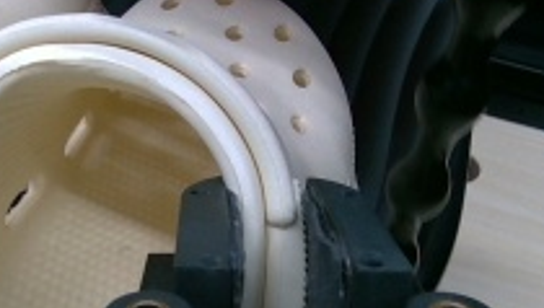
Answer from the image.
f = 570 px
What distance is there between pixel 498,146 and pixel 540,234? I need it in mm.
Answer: about 101 millimetres
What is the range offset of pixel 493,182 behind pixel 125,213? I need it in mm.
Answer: about 258 millimetres
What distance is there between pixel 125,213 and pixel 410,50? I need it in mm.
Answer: about 147 millimetres
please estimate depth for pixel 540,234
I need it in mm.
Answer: about 405 millimetres
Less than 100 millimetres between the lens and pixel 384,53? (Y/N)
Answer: N
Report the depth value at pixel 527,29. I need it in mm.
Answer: about 1163 millimetres
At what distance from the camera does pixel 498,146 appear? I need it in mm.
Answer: about 484 millimetres
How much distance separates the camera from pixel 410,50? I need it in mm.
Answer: about 258 millimetres
